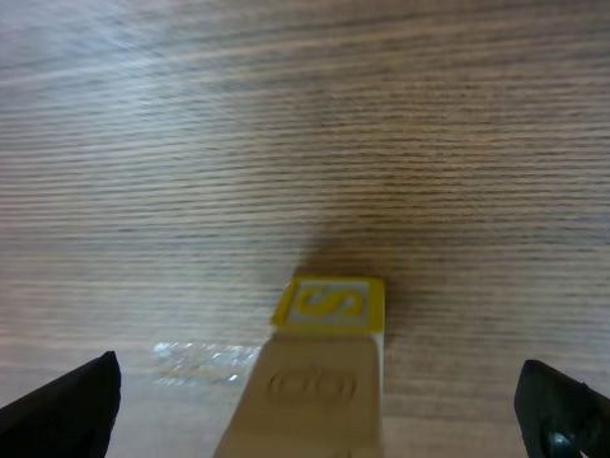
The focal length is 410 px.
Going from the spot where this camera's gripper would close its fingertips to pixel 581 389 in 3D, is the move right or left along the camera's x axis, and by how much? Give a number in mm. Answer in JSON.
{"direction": "right", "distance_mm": 48}

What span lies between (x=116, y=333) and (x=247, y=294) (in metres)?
0.06

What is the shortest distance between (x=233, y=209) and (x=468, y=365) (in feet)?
0.31

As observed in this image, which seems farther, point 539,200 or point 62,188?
point 62,188

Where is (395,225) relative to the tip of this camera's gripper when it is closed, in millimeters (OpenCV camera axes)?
(25, -35, 29)

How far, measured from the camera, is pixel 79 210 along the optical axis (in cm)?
14.1

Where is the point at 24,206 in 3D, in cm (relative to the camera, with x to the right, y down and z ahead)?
(-9.6, -0.8, 14.4)

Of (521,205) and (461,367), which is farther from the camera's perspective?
(461,367)

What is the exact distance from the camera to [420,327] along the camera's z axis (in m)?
0.14

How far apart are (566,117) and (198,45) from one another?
0.331ft

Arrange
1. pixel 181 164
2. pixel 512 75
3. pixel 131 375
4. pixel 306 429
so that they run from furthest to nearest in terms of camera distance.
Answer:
pixel 131 375 > pixel 181 164 > pixel 512 75 > pixel 306 429

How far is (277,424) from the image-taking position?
0.08m

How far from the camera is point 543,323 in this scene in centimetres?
12.7

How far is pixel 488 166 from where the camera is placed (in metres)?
0.11

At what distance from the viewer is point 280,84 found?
0.378 feet

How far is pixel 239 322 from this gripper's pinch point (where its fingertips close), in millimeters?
58

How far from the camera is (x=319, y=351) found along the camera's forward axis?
0.328ft

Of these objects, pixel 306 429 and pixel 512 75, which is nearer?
pixel 306 429

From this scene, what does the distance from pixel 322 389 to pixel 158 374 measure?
0.10 meters

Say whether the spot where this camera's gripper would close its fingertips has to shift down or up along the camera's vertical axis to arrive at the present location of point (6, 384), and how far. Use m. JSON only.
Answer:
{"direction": "down", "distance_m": 0.032}

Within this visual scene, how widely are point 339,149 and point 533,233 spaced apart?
6.1 cm

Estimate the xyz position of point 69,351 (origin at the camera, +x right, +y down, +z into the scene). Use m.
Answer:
(-0.093, 0.048, 0.165)

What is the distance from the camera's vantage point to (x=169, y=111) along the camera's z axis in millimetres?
123

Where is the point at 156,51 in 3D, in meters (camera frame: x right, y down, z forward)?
(-0.042, -0.050, 0.118)

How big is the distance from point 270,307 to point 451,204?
0.224 ft

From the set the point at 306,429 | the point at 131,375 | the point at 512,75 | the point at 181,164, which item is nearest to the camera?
the point at 306,429

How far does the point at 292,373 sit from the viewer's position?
94mm
